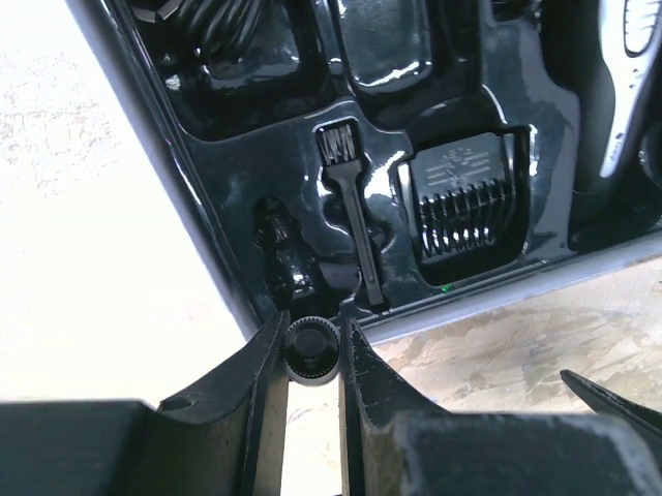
[request] camera distance: the spot at [230, 341] less than the spot at [245, 275]? True or false?
[reply] false
[request] depth of the spot at [302, 234]
Reply in plain English.
[reply] I'd estimate 153mm.
[request] Does the spot at [371, 368] sit beyond the 47mm mark from the camera? True or false?
[reply] true
[request] How far away from the viewer does the spot at [564, 386] sit? Reply in plain English.
[reply] Looks like 324mm.
[request] The spot at [477, 43] or the spot at [432, 394]: which one is farther away from the camera? Reply in plain English.
[reply] I'd go with the spot at [432, 394].
[request] Distance, the spot at [302, 234] to the spot at [371, 368]? Reply in plain English.
[reply] 73mm
[request] The spot at [432, 394] is how far from the spot at [564, 386]? Reply in plain English.
[reply] Estimated: 115mm.
[request] Give an estimate of the distance between the spot at [477, 43] and the spot at [245, 275]. Reply in plain English.
[reply] Approximately 115mm.
